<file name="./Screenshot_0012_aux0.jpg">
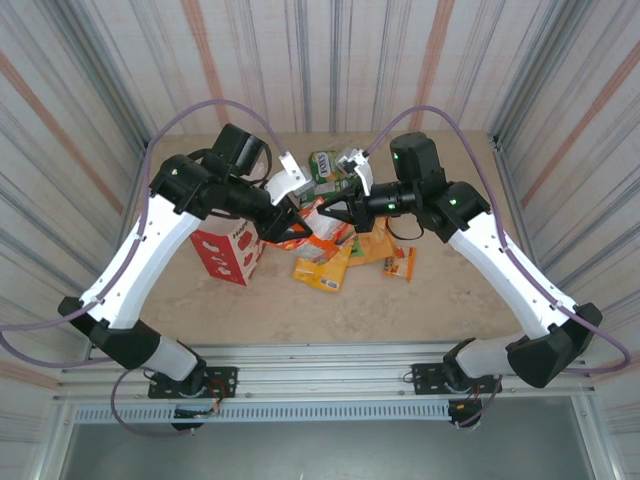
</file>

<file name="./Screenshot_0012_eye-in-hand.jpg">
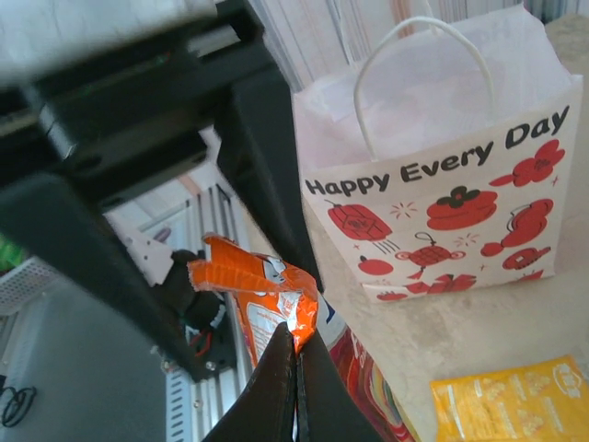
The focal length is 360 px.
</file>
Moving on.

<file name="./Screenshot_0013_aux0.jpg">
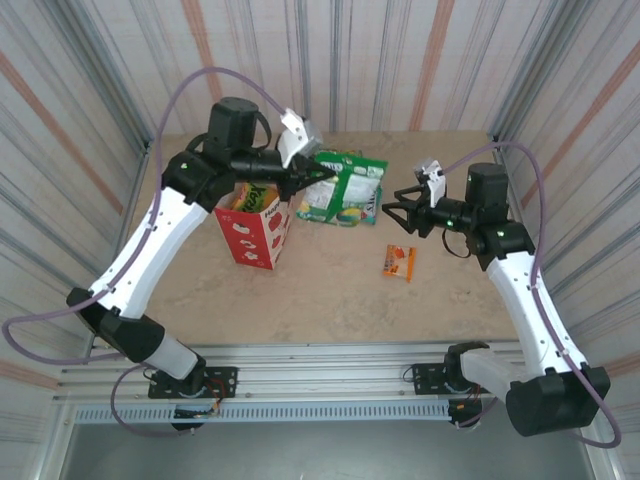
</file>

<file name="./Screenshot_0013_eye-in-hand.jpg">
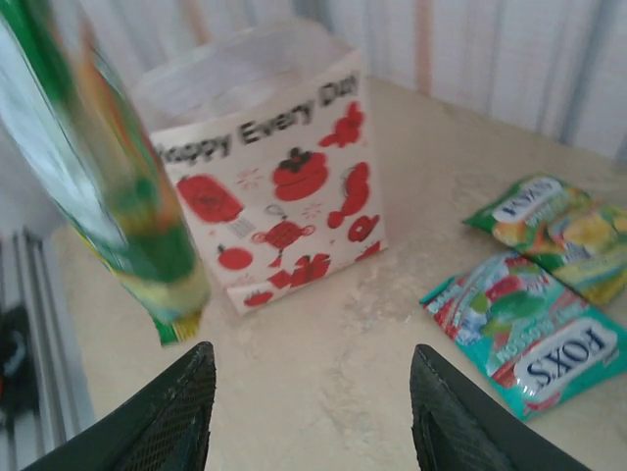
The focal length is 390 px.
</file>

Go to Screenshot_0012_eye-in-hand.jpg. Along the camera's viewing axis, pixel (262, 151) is 11 centimeters out.
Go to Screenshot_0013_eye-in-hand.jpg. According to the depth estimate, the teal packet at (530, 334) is 35 centimeters from the camera.
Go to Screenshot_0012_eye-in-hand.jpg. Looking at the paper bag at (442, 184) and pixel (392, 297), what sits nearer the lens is the paper bag at (442, 184).
